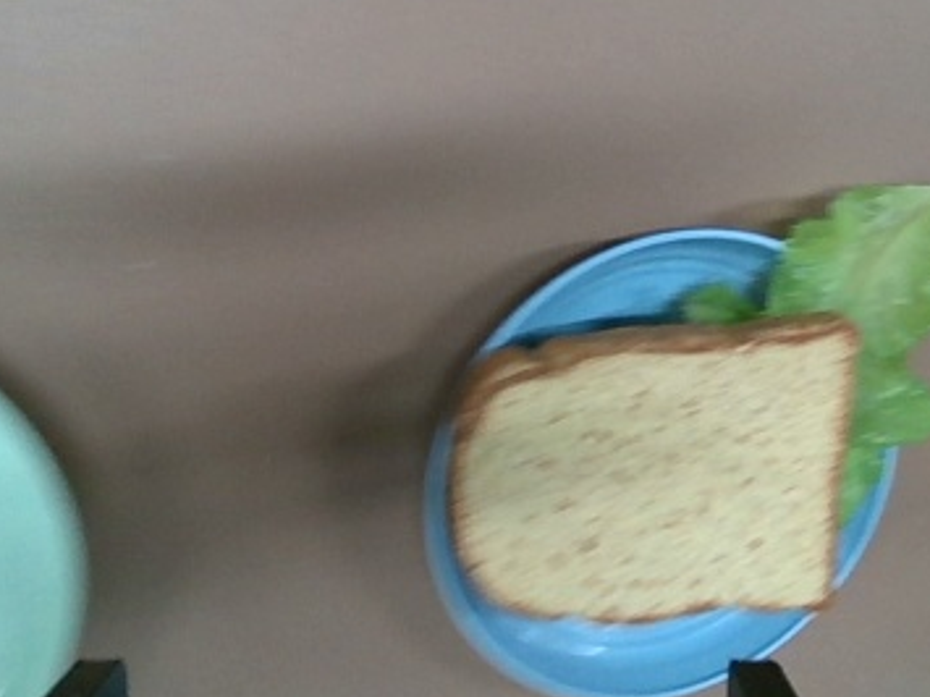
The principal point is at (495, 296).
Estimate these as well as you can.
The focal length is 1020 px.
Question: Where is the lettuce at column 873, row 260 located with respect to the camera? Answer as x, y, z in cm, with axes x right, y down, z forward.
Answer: (14.7, -1.4, 39.4)

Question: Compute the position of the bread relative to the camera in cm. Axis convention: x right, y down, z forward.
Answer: (5.6, 6.6, 37.3)

